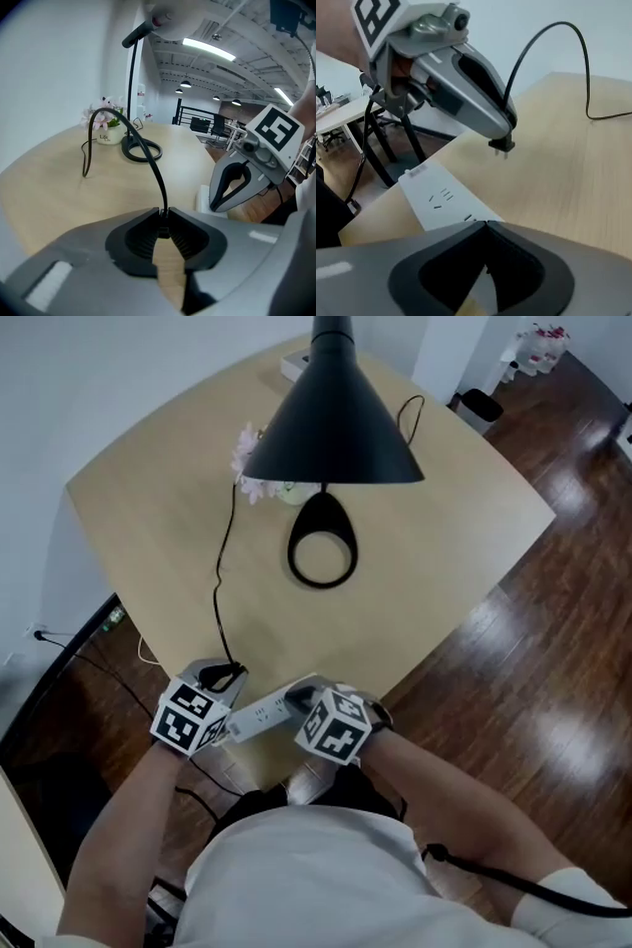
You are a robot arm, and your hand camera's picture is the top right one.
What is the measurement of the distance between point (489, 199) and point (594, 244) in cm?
12.1

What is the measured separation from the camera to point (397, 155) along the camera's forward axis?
1782 millimetres

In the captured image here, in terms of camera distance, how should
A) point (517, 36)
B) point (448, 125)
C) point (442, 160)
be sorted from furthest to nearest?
1. point (448, 125)
2. point (517, 36)
3. point (442, 160)

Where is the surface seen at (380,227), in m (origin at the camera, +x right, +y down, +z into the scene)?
(-0.119, 0.089, 0.171)

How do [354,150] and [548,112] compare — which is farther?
[354,150]

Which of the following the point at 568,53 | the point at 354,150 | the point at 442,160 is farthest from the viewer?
the point at 354,150

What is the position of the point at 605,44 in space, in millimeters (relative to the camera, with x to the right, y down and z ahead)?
(574, -497, 420)

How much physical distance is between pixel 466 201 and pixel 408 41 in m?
0.14

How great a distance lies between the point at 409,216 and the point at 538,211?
151 millimetres

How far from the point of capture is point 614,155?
177 mm

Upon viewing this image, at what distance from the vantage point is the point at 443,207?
140 millimetres

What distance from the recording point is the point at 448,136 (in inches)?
66.17

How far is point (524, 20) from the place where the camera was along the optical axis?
1.878 feet

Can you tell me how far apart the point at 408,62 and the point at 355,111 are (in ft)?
4.35

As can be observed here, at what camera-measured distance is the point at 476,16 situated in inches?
27.52

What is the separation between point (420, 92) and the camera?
0.14 metres

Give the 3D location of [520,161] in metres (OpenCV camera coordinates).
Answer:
(0.069, 0.006, 0.214)

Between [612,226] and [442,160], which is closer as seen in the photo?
[612,226]

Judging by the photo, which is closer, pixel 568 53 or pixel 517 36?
pixel 568 53

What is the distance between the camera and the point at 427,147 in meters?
1.73

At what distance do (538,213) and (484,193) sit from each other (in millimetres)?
69

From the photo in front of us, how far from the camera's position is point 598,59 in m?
0.48

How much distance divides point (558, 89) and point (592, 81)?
214 millimetres
